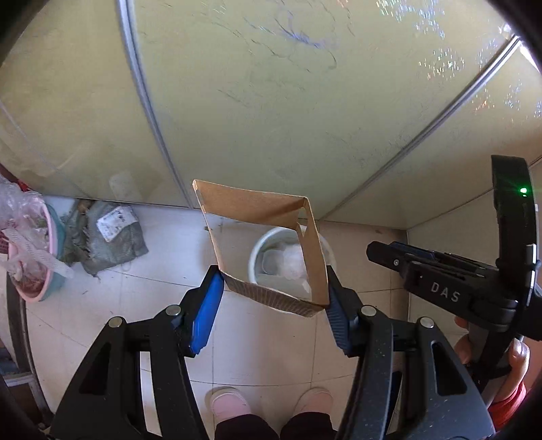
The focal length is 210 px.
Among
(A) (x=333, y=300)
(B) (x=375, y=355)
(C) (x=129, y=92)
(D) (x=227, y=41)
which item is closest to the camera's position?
(B) (x=375, y=355)

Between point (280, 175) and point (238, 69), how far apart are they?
20.5 centimetres

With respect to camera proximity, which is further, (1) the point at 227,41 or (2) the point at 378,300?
(2) the point at 378,300

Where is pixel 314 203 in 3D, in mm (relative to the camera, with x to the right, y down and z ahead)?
(93, -33, 449)

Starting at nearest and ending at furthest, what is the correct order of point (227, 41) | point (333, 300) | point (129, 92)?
point (333, 300)
point (227, 41)
point (129, 92)

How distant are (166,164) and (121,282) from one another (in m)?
0.379

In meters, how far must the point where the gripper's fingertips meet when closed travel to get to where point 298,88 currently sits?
0.167

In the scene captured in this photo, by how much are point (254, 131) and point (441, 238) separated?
0.570 meters

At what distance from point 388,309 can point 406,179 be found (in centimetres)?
41.9

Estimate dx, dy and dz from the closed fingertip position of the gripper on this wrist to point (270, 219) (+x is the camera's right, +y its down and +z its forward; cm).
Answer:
(-0.1, -3.4, 2.2)

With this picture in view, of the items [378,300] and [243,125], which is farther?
[378,300]

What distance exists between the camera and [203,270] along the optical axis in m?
0.493

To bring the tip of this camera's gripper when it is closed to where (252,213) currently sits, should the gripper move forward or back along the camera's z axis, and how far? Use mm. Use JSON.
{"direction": "forward", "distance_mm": 21}

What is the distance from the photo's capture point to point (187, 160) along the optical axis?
299mm

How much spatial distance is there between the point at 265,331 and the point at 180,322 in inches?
18.74

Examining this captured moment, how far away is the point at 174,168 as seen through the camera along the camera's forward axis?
1.052ft

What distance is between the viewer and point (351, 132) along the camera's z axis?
0.743 feet

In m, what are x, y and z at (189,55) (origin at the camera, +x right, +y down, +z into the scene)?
(-0.072, -0.142, 0.130)

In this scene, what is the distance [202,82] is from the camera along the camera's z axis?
0.534 feet

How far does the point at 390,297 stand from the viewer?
0.528 m

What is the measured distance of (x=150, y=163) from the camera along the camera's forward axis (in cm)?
30.3

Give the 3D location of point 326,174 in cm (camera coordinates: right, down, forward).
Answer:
(8.9, -7.2, 33.0)

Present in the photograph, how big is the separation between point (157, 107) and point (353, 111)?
0.218 metres

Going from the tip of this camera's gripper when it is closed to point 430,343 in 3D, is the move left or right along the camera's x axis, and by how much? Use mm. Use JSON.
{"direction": "right", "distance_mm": 54}

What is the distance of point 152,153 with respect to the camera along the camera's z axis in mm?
276

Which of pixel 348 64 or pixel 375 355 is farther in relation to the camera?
pixel 348 64

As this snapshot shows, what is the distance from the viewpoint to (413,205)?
16.44 inches
